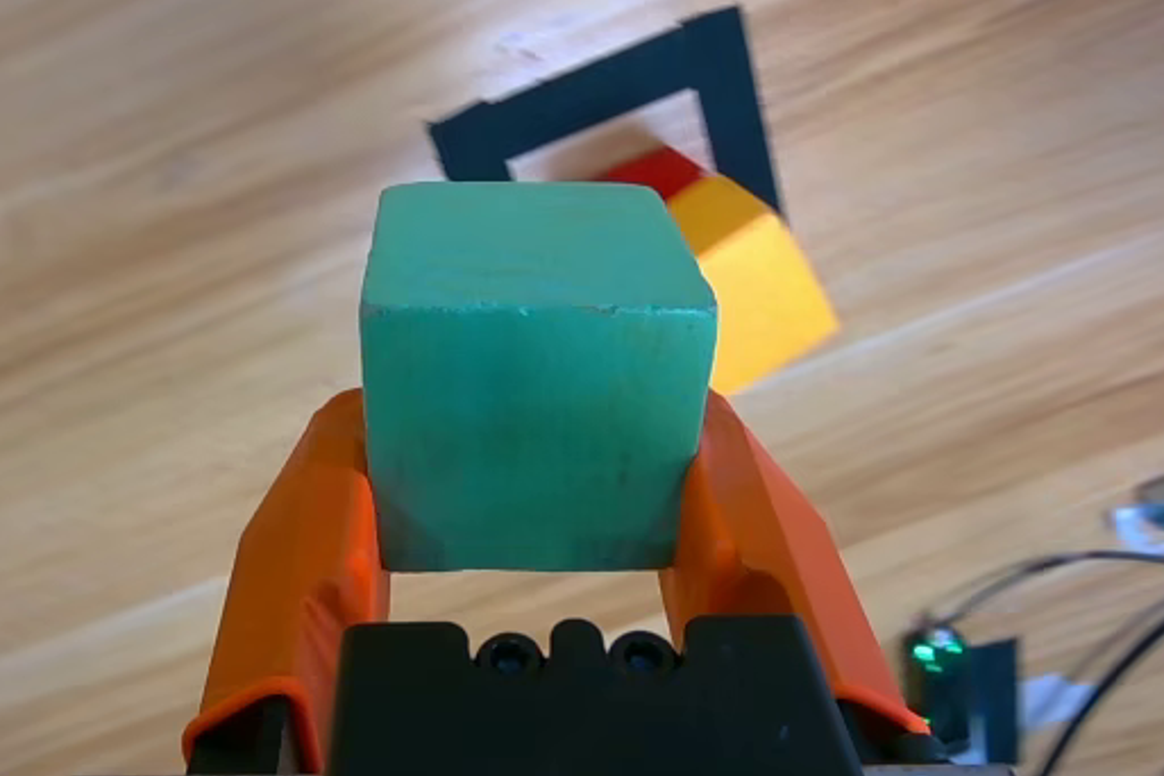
Operator: How much is the width of the green cube? I need it in millimeters.
Robot: Close to 40 millimetres.
Operator: The green cube is how far from the camera? I need it in millimeters.
Robot: 102 millimetres.
